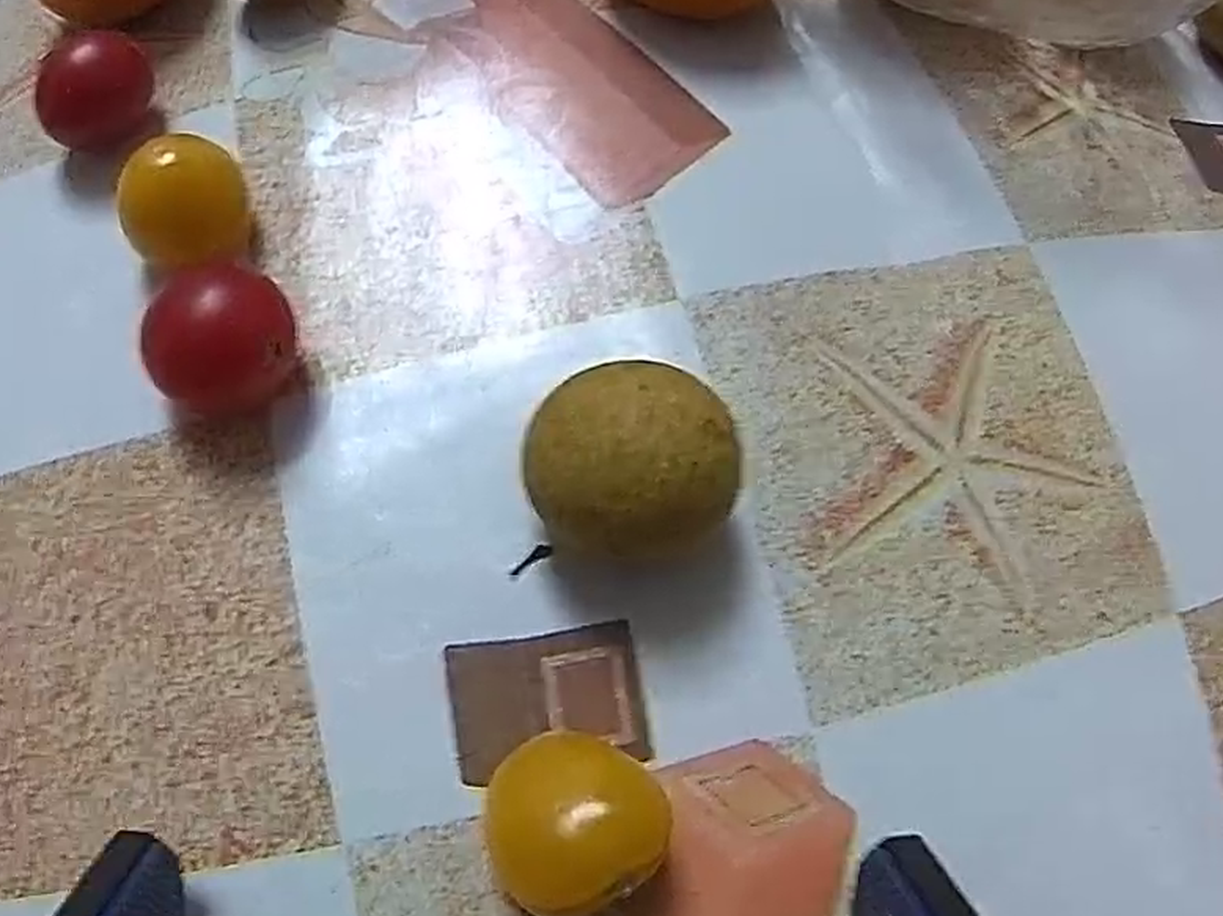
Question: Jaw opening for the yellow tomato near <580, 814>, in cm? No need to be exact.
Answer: ~2 cm

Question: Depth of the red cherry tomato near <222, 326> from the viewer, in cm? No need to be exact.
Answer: ~12 cm

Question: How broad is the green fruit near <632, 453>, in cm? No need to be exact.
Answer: ~3 cm

